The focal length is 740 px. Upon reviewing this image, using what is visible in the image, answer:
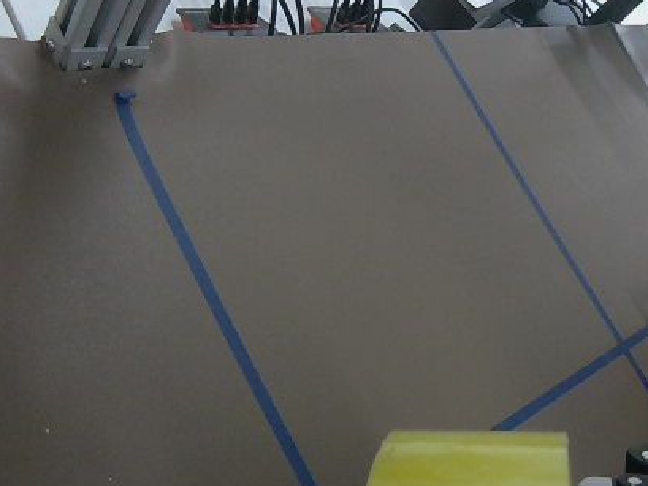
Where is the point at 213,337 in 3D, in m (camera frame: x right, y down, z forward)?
(-0.073, 0.063, 0.493)

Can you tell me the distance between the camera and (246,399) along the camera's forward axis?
0.483m

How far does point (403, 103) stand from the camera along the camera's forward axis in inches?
28.43

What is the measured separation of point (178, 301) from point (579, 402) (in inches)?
14.62

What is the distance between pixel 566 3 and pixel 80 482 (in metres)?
0.982

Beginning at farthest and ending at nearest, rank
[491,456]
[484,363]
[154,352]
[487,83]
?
[487,83]
[484,363]
[154,352]
[491,456]

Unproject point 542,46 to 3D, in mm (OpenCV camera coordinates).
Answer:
(282, -254, 934)

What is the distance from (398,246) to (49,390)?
30.4 cm

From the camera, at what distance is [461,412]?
22.41 inches

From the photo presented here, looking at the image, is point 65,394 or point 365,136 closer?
point 65,394

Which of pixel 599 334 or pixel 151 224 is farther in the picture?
pixel 599 334

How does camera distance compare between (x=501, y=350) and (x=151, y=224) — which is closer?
(x=151, y=224)

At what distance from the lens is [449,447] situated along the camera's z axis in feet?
0.639

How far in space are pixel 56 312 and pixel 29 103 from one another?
15.2cm

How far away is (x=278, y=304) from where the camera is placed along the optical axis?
1.745 feet

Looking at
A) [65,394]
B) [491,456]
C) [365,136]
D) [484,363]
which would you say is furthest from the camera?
[365,136]

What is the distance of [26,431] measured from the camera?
0.410m

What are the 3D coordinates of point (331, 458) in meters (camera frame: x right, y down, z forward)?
(0.006, 0.145, 0.494)

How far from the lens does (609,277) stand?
0.759m

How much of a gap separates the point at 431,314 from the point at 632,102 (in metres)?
0.572

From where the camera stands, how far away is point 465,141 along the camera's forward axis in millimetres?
745

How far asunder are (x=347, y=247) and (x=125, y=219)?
17.7cm

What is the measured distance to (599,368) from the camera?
0.681m
